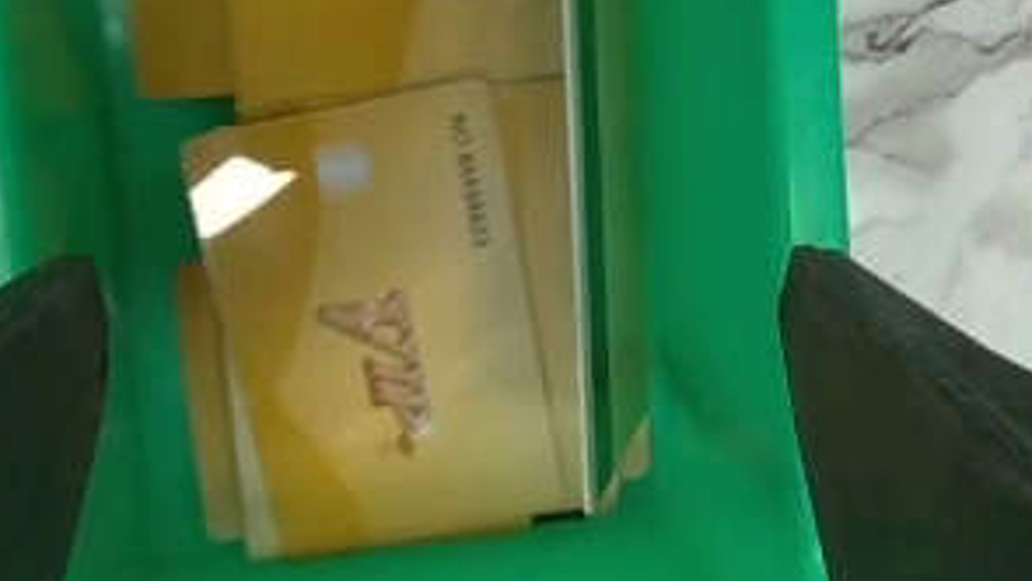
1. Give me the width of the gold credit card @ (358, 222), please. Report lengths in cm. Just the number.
5.5
